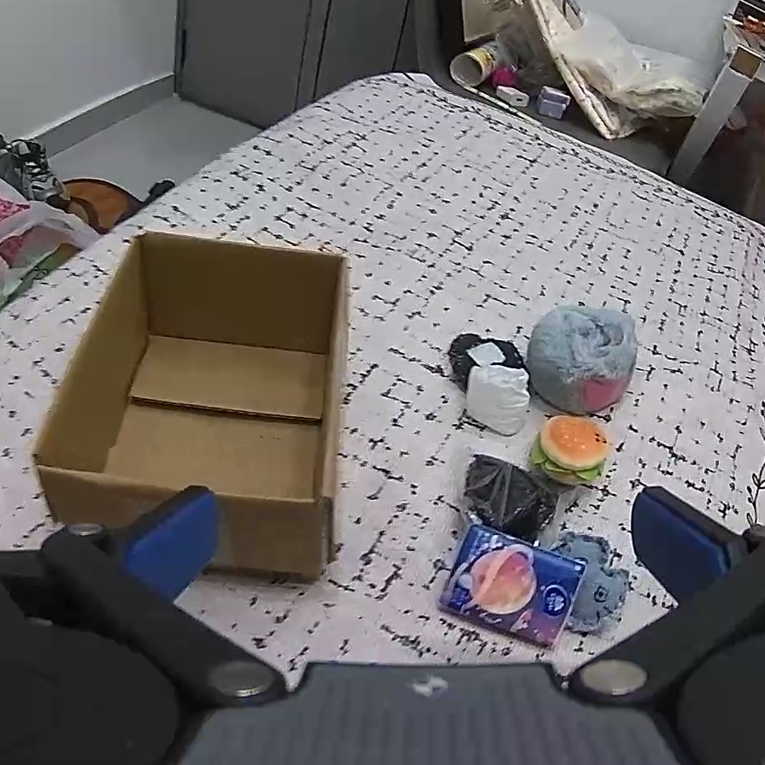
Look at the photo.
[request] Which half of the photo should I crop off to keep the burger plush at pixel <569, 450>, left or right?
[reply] Left
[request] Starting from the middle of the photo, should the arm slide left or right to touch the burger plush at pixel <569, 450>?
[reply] Right
